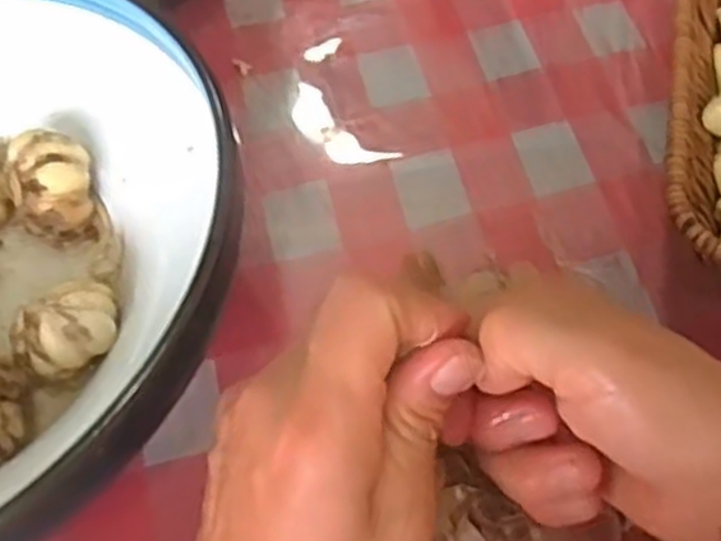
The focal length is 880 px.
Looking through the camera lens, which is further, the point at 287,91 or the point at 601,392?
the point at 287,91

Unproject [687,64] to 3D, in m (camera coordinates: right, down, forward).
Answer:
(0.130, -0.082, 0.330)

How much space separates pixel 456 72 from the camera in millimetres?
437

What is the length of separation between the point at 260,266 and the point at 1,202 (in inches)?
4.17

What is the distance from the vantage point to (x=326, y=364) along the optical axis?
0.782ft

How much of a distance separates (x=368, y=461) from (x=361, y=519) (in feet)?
0.050

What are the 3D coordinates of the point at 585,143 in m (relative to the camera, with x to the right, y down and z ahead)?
(0.108, -0.061, 0.407)

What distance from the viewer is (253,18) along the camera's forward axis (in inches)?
18.77

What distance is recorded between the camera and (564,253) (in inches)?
14.87

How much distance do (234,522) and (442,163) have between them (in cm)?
20.8

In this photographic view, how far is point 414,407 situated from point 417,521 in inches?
1.19

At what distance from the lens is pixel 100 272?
0.385 metres

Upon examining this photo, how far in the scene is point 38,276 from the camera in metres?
0.388

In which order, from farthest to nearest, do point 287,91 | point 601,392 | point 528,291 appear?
1. point 287,91
2. point 528,291
3. point 601,392

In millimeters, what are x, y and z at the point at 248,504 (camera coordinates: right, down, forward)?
(-29, 62, 251)

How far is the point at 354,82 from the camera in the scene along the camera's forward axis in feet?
1.456

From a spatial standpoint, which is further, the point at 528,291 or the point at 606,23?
the point at 606,23

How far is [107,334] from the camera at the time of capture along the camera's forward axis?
0.346 meters

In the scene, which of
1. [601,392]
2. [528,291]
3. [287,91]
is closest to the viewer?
[601,392]

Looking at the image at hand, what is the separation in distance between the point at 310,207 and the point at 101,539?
6.15 inches

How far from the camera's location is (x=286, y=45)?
1.511ft

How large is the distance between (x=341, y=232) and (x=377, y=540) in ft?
0.594
